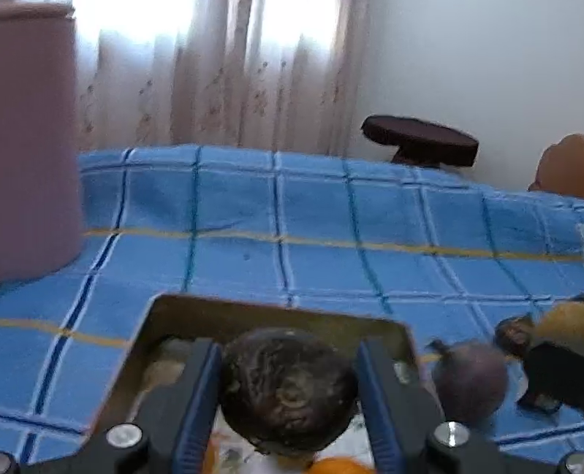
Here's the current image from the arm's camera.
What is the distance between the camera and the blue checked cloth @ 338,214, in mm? 441 mm
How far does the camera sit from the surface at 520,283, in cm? 40.4 cm
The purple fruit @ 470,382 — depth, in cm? 22.1 cm
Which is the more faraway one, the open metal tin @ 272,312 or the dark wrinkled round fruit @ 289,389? The open metal tin
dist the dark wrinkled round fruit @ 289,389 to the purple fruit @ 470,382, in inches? 6.1 in
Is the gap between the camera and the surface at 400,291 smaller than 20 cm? No
